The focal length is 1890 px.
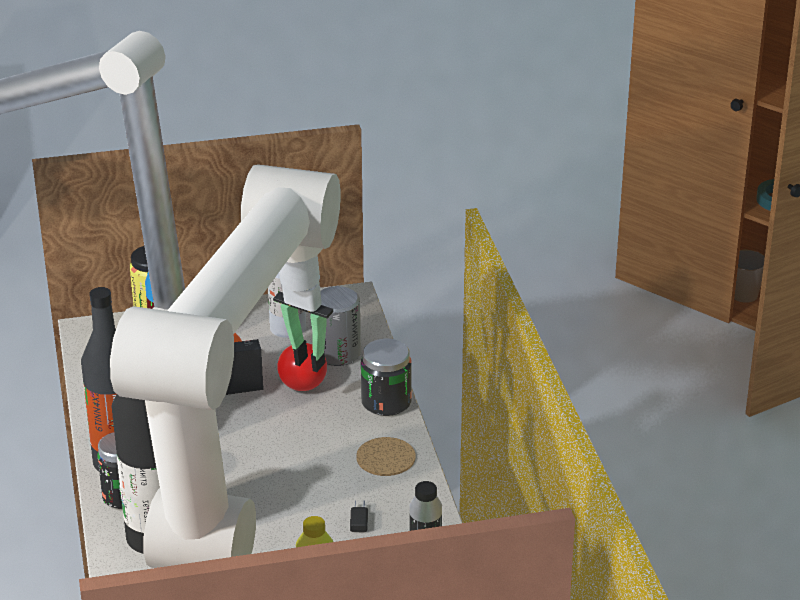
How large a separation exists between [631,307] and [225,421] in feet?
5.667

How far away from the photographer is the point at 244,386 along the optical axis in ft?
9.758

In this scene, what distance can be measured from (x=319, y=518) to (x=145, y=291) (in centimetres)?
68.2

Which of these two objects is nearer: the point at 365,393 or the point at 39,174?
the point at 365,393

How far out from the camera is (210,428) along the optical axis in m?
2.277

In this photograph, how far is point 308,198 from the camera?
2.633m

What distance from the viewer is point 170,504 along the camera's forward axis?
235.1 centimetres

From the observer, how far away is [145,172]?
2.669 metres

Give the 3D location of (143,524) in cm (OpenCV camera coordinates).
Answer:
(-35.7, 31.2, 263.4)

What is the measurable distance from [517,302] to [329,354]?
1.024 feet

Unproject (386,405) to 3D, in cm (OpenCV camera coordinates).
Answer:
(-2.1, 16.2, 291.1)

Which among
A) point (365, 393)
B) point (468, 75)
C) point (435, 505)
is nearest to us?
point (435, 505)

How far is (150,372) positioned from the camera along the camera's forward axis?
7.159ft

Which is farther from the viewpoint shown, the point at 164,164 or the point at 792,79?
the point at 792,79

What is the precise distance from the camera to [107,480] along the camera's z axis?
106.89 inches

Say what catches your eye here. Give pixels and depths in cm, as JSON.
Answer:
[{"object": "can", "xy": [342, 325], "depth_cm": 299.3}, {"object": "coaster", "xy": [385, 456], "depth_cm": 284.0}]

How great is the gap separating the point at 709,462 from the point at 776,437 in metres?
0.175

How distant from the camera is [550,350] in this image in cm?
429.1
